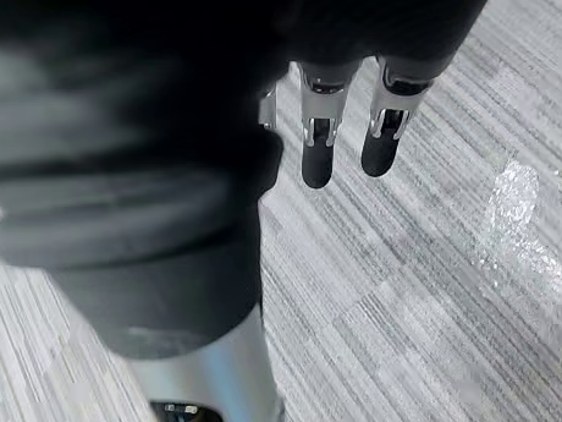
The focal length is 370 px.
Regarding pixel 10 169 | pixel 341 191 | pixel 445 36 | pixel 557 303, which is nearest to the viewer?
pixel 10 169

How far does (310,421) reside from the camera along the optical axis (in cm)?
61.3

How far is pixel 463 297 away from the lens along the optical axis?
51.7cm

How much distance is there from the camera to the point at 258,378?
0.256 feet

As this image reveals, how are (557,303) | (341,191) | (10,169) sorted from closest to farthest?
(10,169)
(557,303)
(341,191)

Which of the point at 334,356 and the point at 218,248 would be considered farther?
the point at 334,356

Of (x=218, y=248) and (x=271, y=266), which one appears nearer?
(x=218, y=248)

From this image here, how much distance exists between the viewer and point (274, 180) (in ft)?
0.206

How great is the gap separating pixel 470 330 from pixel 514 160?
250mm

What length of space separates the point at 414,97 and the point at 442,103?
510 mm

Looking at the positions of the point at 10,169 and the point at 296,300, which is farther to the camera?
the point at 296,300

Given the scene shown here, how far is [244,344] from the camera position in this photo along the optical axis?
0.071 meters

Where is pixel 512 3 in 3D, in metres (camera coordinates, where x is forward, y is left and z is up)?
(0.554, -0.340, 0.304)

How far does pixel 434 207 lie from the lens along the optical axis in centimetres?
55.9

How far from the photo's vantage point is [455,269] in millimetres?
530

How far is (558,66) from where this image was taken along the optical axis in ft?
1.675

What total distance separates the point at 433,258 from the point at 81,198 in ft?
1.850

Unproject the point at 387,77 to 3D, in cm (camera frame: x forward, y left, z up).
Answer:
(9.8, -2.8, 3.4)

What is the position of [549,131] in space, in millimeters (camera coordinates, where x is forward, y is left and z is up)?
(505, -368, 109)

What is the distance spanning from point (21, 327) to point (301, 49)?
5.284 ft

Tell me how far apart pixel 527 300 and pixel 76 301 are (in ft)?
1.877

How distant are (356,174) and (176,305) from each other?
1.935 feet

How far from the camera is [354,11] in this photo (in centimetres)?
5.8
